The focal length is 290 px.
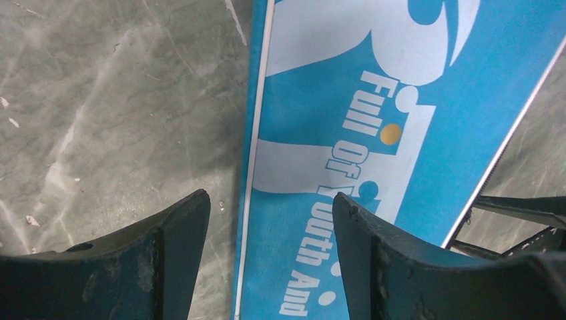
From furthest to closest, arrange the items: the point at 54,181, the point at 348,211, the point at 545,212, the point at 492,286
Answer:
the point at 545,212 > the point at 54,181 > the point at 348,211 > the point at 492,286

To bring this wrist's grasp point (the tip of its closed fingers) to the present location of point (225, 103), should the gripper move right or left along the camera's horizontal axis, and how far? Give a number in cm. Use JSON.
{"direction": "left", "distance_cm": 2.4}

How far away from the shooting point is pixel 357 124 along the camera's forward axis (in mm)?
150

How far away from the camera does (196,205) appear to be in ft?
0.409

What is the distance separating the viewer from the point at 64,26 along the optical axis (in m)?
0.119

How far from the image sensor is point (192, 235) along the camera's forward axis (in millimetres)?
120

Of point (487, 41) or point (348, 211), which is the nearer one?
point (348, 211)

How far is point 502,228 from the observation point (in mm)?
287

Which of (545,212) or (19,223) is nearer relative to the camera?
(19,223)

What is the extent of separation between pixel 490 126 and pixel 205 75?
169mm

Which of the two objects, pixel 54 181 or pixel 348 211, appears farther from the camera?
pixel 54 181

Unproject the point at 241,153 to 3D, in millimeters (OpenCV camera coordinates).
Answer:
(-24, -5, 167)

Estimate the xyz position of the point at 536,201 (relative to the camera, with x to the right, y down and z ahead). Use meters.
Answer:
(0.157, 0.024, 0.176)

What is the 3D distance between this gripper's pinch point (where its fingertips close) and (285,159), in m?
0.020

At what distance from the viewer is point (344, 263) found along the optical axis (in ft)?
0.384

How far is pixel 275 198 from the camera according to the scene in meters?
0.158

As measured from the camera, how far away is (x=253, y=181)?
155 millimetres

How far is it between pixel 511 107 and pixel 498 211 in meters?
0.071

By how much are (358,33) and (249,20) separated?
53 millimetres

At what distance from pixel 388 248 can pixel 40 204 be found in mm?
165

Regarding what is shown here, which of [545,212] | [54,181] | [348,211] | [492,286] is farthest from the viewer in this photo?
[545,212]

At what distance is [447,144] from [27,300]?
0.620 feet

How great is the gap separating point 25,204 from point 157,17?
11.3 cm

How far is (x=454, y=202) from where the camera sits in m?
0.187

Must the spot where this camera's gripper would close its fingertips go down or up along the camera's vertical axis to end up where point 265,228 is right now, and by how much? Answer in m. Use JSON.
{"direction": "down", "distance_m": 0.021}

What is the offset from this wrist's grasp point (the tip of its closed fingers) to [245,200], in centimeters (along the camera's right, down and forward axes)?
(-1.4, 0.4, 1.1)

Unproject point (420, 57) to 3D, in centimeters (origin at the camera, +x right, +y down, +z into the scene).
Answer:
(6.9, -5.2, 14.4)
